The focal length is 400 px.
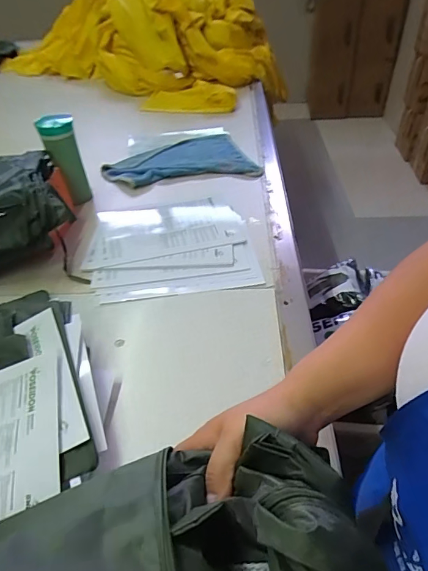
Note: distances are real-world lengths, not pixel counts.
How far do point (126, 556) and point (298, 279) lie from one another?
0.558m

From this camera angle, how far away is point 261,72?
6.679 feet

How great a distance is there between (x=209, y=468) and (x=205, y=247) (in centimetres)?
54.1

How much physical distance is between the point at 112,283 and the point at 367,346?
1.650 feet

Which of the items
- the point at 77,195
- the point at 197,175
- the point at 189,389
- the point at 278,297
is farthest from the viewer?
the point at 197,175

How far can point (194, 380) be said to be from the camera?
56.6cm

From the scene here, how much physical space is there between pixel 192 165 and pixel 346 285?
57.1 cm

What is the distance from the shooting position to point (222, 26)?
1975 millimetres

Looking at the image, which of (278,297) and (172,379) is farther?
(278,297)

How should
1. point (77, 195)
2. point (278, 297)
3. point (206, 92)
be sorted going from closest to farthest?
point (278, 297)
point (77, 195)
point (206, 92)

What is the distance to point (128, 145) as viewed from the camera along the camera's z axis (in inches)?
47.20

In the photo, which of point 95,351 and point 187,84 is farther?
point 187,84

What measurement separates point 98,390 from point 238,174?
2.314 ft

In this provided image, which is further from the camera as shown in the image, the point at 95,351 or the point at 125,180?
the point at 125,180

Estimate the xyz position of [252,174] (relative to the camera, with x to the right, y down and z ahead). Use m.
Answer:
(0.100, -0.290, 1.049)

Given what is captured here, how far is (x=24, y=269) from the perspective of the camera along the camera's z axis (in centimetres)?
72.4

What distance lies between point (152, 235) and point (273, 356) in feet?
1.220

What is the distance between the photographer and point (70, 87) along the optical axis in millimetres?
1671

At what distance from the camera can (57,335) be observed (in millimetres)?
533

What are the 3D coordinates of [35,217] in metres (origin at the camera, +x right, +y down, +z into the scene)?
(-0.302, -0.115, 0.677)

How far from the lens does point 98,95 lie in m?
1.646

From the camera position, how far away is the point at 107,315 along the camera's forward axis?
655 mm

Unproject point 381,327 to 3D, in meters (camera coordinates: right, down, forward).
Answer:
(0.134, 0.034, 0.322)
